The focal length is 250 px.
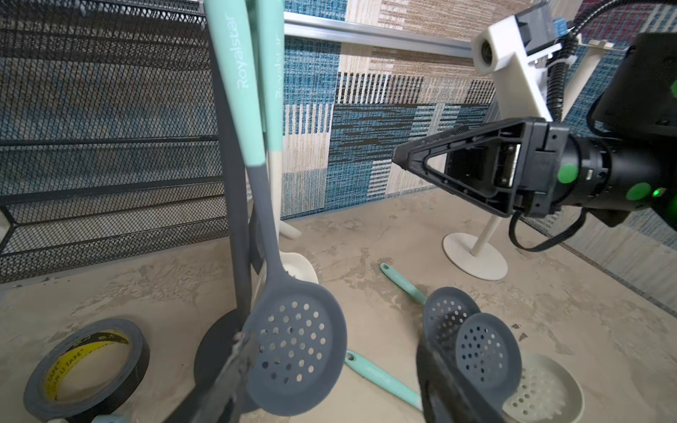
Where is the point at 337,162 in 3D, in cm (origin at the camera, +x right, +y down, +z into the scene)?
(-0.2, -11.6, 62.7)

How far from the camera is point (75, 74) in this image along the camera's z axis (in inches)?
12.97

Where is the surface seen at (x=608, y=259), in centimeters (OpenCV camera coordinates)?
(66.9, 11.0, 63.9)

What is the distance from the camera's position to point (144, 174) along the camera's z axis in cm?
42.8

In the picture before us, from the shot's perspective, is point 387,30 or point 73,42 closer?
point 73,42

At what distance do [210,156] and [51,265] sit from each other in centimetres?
30.2

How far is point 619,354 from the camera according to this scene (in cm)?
44.6

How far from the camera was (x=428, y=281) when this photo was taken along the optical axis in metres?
0.513

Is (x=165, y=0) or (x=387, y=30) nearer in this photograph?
(x=165, y=0)

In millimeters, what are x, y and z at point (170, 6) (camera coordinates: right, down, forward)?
(-215, -246, 310)

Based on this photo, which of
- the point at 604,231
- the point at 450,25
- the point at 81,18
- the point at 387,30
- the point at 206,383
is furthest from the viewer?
the point at 604,231

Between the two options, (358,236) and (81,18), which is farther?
(358,236)

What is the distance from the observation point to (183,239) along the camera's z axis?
49.9 centimetres

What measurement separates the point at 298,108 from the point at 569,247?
794 mm

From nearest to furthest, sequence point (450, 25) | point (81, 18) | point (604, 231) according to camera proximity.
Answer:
point (81, 18) < point (450, 25) < point (604, 231)

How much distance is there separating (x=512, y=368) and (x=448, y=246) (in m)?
0.273

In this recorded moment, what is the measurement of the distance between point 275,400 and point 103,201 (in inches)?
16.70

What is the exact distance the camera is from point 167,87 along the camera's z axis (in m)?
0.383

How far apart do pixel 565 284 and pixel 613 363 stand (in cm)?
16.0

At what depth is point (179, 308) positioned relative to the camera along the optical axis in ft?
1.308

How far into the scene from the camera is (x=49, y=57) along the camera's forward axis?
0.307 meters

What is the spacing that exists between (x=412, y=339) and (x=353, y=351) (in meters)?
0.100

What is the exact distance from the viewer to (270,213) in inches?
7.40
